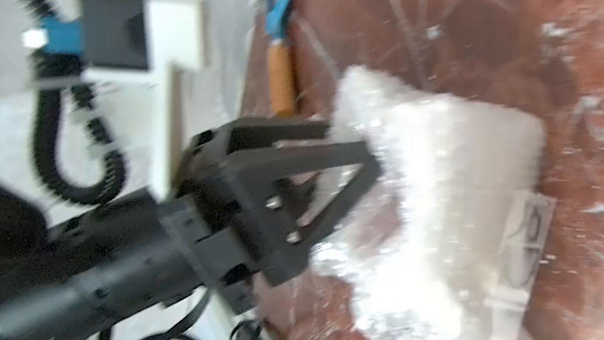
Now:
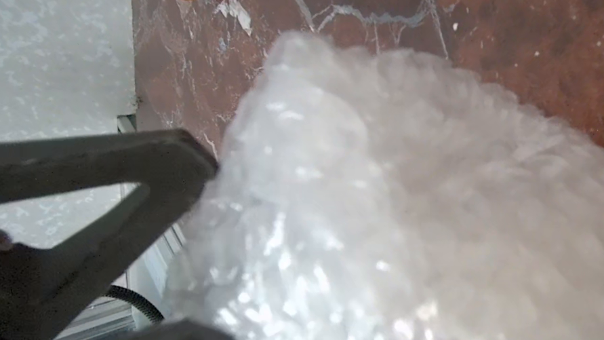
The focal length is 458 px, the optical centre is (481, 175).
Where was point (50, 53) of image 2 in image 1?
hidden
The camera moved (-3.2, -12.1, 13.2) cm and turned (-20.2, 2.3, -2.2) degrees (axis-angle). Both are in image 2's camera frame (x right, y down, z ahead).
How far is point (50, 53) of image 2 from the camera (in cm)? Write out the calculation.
Same point in image 1: hidden, so can't triangulate
Depth ≈ 46.2 cm
